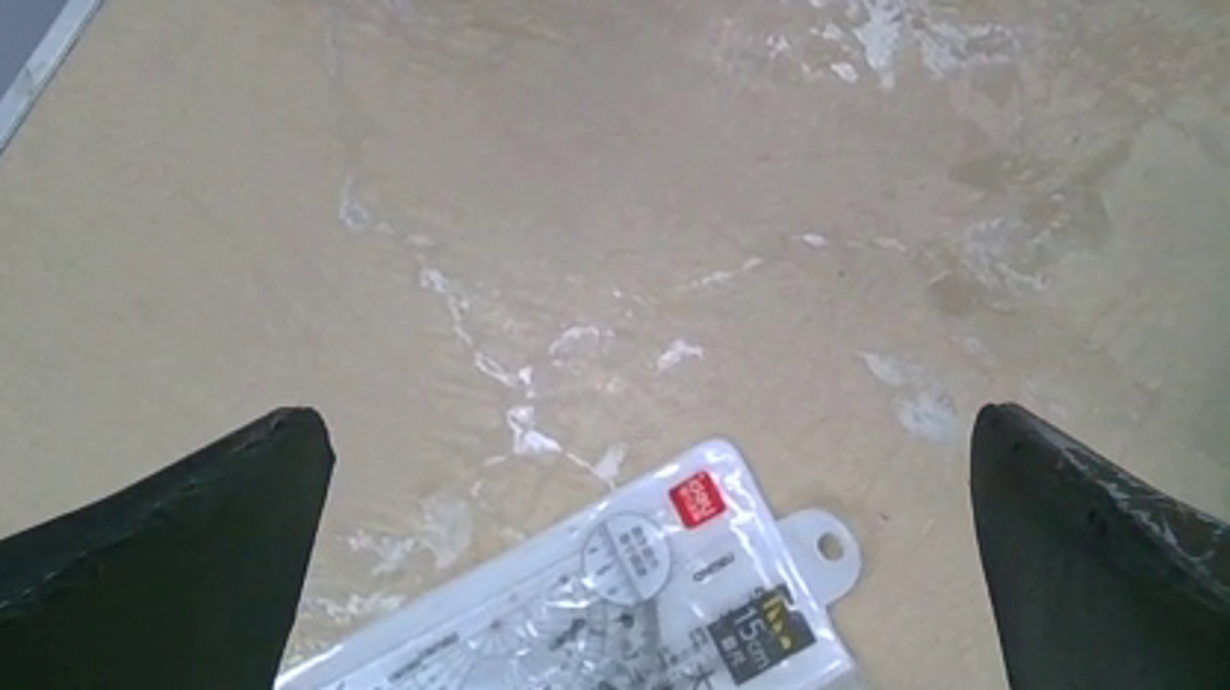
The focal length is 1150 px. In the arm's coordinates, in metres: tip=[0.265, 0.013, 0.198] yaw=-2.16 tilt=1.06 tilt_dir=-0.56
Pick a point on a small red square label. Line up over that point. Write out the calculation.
Small red square label: at (697, 496)
Spot straight below the gripper: (706, 474)
Gap right in the picture ≈ -0.003 m
Gap up in the picture ≈ -0.007 m
Picture right, in the arm's axes = (cos(yaw), sin(yaw)) = (cos(-2.16), sin(-2.16)) = (-0.556, -0.831)
Picture up, in the arm's axes = (-sin(yaw), cos(yaw)) = (0.831, -0.556)
Move = gap right × picture right + gap up × picture up = -0.003 × (-0.556, -0.831) + (-0.007) × (0.831, -0.556) = (-0.004, 0.006) m
Goal = tip + move = (0.265, 0.013) + (-0.004, 0.006) = (0.261, 0.019) m
Distance to move = √((-0.004)² + 0.006²) = 0.007 m
Lined up already (within 0.02 m)? 0.007 < 0.02, so yes
